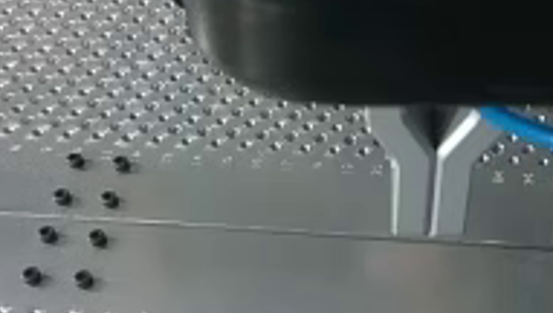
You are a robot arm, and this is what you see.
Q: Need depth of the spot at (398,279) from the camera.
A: about 51.7 cm
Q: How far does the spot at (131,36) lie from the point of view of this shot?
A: about 67.5 cm
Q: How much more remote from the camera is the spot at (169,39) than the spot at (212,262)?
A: about 13.8 cm
